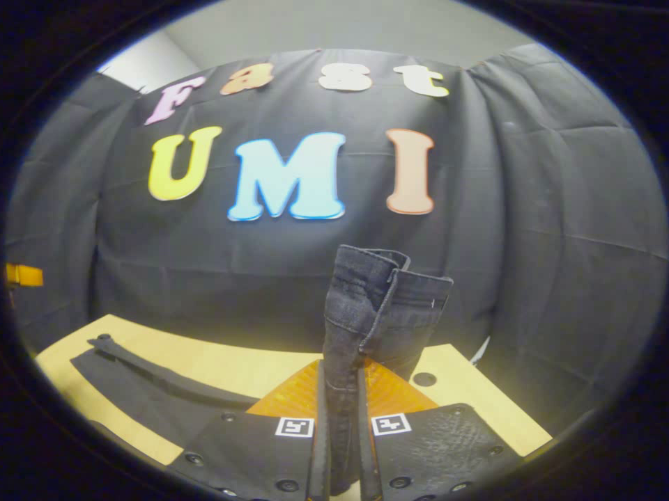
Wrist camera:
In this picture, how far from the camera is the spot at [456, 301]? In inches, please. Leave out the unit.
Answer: 22.7
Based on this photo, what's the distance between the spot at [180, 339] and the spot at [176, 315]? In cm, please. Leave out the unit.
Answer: 24.1
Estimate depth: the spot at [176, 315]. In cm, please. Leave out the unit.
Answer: 59.3
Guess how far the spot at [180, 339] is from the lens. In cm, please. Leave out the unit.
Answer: 41.3
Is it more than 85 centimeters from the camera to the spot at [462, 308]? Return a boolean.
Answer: False
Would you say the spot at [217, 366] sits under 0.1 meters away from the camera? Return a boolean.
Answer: False
